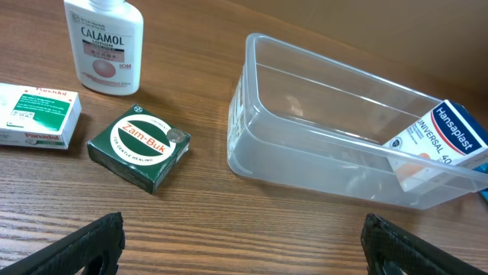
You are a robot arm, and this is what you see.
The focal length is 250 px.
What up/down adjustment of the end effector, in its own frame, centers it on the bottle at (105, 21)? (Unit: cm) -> Up by 6.9 cm
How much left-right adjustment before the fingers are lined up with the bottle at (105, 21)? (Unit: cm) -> Left by 11.7 cm
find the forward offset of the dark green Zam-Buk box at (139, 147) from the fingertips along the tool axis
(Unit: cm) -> About 11.9 cm
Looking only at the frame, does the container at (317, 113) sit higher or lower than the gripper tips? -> Higher
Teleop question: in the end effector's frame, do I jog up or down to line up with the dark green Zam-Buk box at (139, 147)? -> Down
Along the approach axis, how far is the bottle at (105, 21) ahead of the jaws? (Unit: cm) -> About 15.8 cm
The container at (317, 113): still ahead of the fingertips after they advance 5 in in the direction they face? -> Yes
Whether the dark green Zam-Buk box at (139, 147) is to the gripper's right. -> No
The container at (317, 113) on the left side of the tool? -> No
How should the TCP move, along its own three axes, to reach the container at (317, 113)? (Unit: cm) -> Right by 10.7 cm, then down by 5.4 cm, then forward by 26.9 cm
